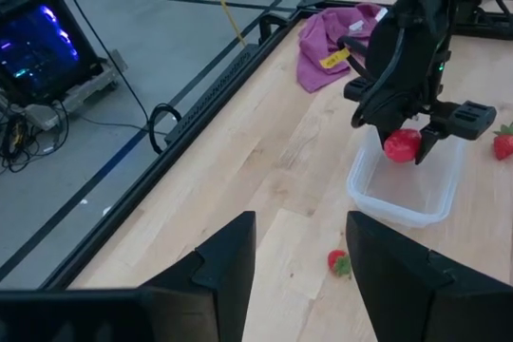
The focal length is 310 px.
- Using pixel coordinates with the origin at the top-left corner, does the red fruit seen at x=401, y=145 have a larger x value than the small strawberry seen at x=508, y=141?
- No
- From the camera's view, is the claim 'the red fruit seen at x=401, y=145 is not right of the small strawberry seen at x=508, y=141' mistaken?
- No
